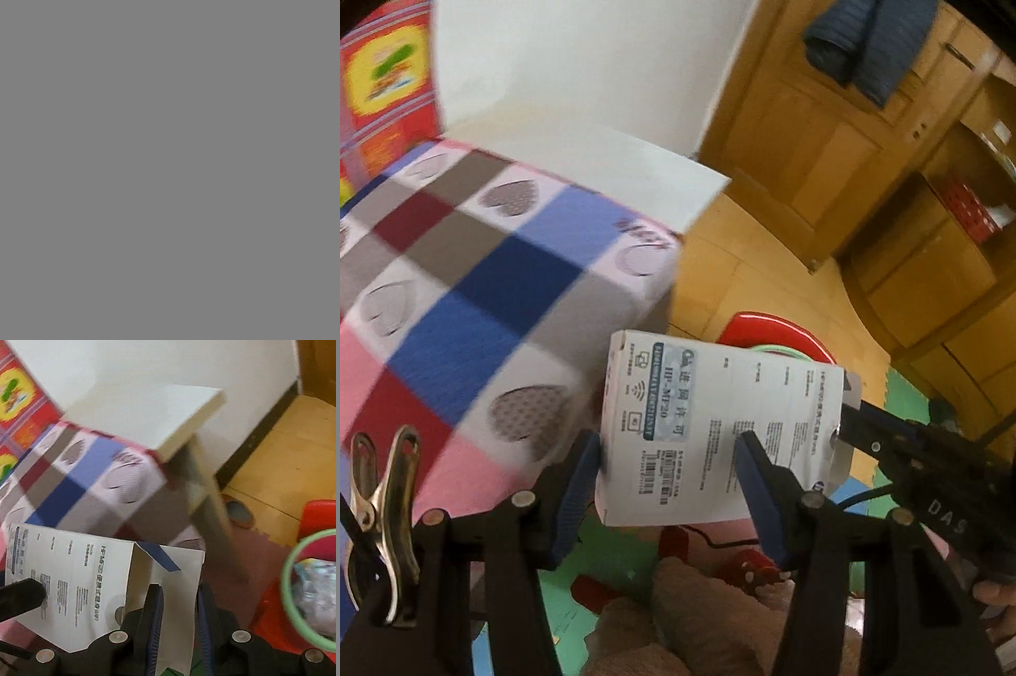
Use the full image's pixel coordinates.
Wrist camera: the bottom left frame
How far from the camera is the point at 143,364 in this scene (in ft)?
2.04

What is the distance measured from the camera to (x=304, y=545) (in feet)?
1.33

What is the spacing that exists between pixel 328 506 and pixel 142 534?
38.8 cm

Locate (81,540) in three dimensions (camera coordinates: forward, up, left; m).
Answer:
(0.135, -0.018, 0.051)

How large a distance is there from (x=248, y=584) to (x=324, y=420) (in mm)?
1086

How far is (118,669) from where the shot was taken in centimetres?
6.3

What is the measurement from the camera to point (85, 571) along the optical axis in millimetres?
129

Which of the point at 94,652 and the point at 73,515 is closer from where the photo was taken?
the point at 94,652

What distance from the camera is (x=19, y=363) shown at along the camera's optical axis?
15.69 inches

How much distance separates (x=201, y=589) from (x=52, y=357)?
1.981 feet

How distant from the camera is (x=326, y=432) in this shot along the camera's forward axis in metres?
1.10

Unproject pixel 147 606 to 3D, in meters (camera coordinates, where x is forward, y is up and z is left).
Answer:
(0.095, -0.041, 0.009)

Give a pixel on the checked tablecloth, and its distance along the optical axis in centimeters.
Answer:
(86,486), 29.0 centimeters

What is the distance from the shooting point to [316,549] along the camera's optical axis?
0.42 metres

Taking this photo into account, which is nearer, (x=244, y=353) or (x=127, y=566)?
(x=127, y=566)

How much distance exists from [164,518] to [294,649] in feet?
1.59

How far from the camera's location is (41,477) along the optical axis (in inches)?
14.66

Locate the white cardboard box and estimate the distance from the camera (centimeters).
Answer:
(86,580), 12.8 centimeters

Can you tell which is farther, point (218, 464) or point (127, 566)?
point (218, 464)
